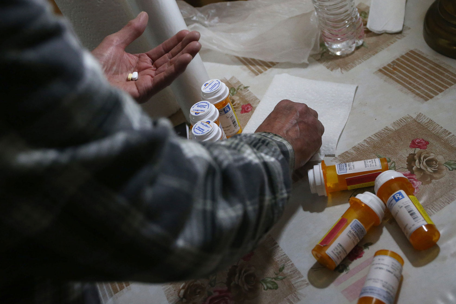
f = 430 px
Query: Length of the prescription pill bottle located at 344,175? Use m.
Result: Around 0.086 metres, longest side.
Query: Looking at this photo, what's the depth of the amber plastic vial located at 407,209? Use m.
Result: It's 0.409 metres away.
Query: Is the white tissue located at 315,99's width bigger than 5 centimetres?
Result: Yes
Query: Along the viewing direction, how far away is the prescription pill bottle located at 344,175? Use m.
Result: Somewhere near 0.456 metres.
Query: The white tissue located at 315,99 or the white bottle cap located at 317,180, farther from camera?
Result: I think the white tissue.
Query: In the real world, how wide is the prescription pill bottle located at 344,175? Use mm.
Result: Maybe 29 millimetres.
